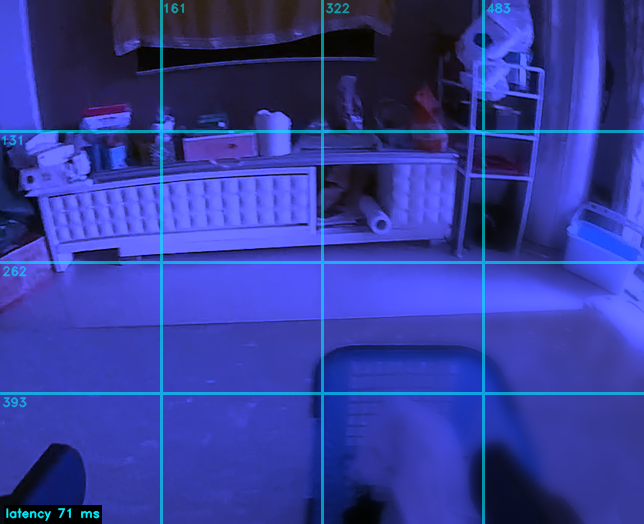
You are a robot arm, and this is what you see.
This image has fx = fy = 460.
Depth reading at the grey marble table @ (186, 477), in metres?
Maybe 0.4 metres.
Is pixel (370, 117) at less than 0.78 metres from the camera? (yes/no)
no
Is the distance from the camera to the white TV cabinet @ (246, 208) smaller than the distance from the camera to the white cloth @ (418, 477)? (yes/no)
no
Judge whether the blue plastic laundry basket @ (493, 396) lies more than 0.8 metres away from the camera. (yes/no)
no
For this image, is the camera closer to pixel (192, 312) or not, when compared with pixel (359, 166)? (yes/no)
yes
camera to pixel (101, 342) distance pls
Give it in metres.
Maybe 0.7 metres.
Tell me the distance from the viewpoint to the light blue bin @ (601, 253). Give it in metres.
The depth is 1.6 metres.
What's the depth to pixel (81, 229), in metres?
Roughly 1.7 metres.
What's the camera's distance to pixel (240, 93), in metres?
About 1.9 metres.
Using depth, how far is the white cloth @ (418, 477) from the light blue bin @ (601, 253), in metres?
Best guess: 1.7 metres.
